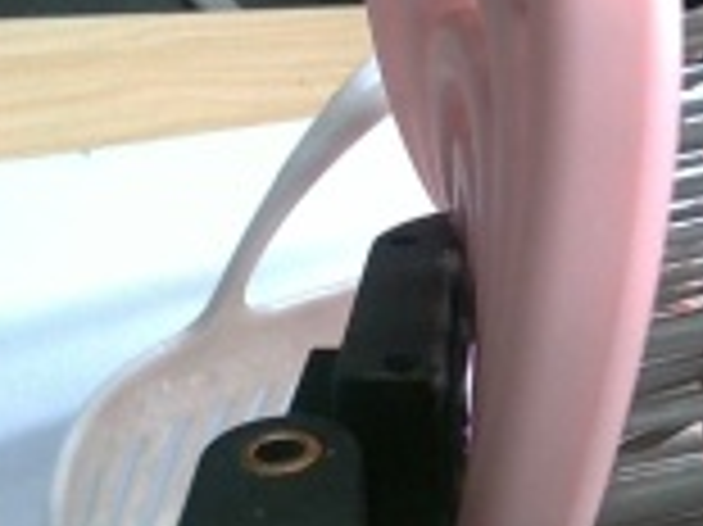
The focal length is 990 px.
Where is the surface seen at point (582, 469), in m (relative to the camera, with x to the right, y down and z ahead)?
(0.014, 0.013, 0.060)

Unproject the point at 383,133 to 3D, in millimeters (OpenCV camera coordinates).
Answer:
(14, -51, 390)

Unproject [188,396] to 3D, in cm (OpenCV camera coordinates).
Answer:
(-2.4, 2.1, 15.8)

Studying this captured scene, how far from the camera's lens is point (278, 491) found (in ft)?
0.23

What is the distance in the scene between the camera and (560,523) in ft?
0.20

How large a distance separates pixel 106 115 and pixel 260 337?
9.11 inches

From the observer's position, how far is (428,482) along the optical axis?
7.7 cm

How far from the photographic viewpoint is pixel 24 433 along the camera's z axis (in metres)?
0.25

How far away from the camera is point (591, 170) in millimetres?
54

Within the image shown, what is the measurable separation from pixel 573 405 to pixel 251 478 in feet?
0.08

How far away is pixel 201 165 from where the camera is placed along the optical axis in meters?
0.34

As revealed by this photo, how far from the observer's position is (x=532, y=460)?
0.06 meters

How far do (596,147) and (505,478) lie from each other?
0.85 inches

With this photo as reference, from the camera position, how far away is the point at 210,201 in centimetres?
33.1

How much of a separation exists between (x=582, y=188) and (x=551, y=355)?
0.40 inches

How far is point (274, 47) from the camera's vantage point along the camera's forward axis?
1.456ft
